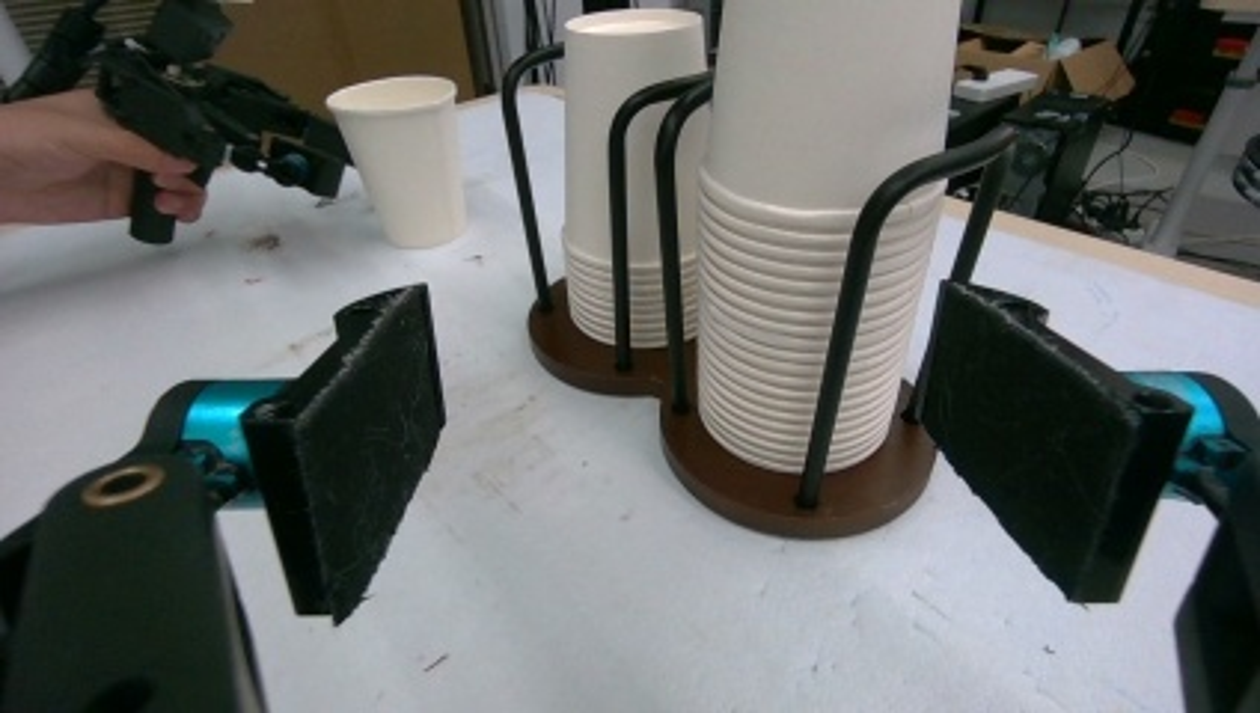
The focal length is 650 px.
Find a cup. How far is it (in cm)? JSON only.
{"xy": [390, 111], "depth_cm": 35.7}
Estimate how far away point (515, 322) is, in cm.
34.2
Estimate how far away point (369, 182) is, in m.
0.393
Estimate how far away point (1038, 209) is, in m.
1.520
